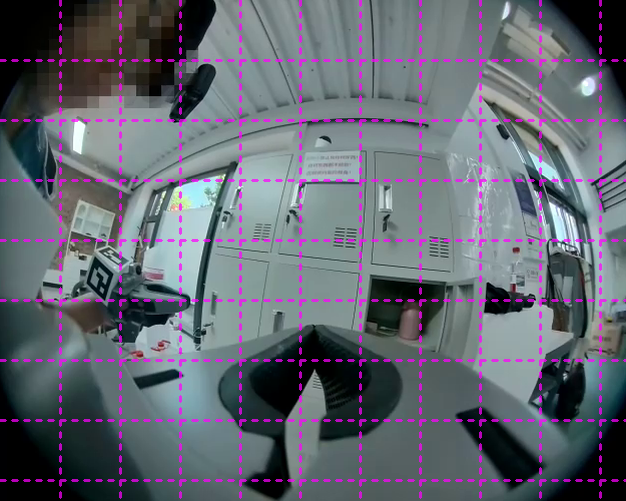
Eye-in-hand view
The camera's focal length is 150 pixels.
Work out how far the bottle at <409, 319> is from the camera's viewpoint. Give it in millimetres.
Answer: 466 mm
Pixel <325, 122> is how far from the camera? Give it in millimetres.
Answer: 1211 mm
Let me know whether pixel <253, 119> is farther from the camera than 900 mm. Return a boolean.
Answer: True
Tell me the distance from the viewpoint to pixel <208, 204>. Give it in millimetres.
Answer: 1713 mm
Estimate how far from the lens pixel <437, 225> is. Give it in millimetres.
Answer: 402 mm
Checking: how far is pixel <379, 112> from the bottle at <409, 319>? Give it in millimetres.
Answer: 1614 mm
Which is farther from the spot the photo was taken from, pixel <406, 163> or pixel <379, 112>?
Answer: Pixel <379, 112>
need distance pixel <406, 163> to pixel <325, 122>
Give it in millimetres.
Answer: 1214 mm
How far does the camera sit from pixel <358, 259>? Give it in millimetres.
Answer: 440 mm
